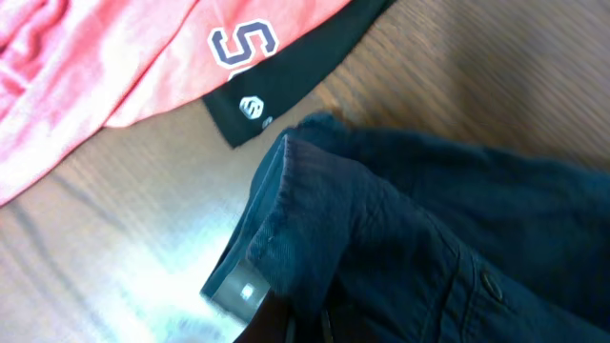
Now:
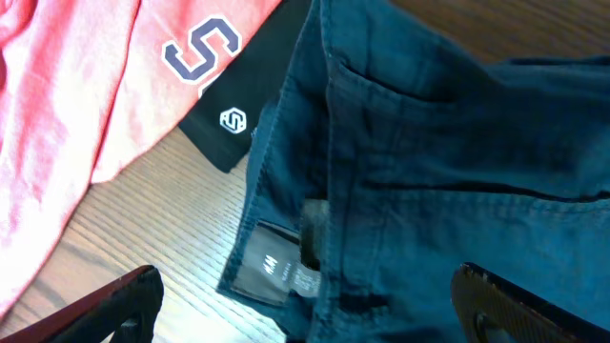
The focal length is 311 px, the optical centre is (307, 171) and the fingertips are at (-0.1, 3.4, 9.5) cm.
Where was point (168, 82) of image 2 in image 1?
[206, 60]
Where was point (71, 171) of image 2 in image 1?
[91, 109]
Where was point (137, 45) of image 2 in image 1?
[192, 22]
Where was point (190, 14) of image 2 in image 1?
[242, 12]
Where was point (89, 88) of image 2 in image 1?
[137, 44]
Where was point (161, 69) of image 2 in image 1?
[204, 47]
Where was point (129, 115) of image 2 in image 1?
[162, 76]
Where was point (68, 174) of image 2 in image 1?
[88, 110]
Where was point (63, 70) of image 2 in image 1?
[121, 23]
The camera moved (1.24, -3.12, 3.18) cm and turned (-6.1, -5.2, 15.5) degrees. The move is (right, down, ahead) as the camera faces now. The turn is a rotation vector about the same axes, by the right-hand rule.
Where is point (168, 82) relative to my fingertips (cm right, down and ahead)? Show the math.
In image 1: (206, 60)
Lens distortion: small
Without the rotation = (206, 60) rotated by (6.1, 5.2, -15.5) degrees = (202, 54)
Parallax in x = 202 − 168 = 34 px
Pixels from centre = 202 − 307 = -105 px
Depth = (focal length × move right − pixels from centre × move ahead) ÷ parallax = (311 × 1.24 − (-105) × 3.18) ÷ 34 = (385.64 − (-333.9)) ÷ 34 = 719.54 ÷ 34 = 21.2 cm
Right of the camera ≈ -9.6 cm
Down from the camera ≈ -6.2 cm
From the fingertips = (right, down, depth) − fingertips = (-9.6, -6.2, 21.2) − (-0.1, 3.4, 9.5) = (-9.5, -9.6, 11.7) cm
Between the fingers? no
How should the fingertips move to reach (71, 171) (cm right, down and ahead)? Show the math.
In image 1: (91, 109)
Lens distortion: small
Without the rotation = (91, 109) rotated by (6.1, 5.2, -15.5) degrees = (115, 133)
Parallax in x = 115 − 71 = 44 px
Pixels from centre = 115 − 307 = -192 px
Depth = (focal length × move right − pixels from centre × move ahead) ÷ parallax = (311 × 1.24 − (-192) × 3.18) ÷ 44 = (385.64 − (-610.56)) ÷ 44 = 996.2 ÷ 44 = 22.6 cm
Right of the camera ≈ -17.5 cm
Down from the camera ≈ 0.0 cm
From the fingertips = (right, down, depth) − fingertips = (-17.5, 0.0, 22.6) − (-0.1, 3.4, 9.5) = (-17.4, -3.4, 13.1) cm
Between the fingers? no
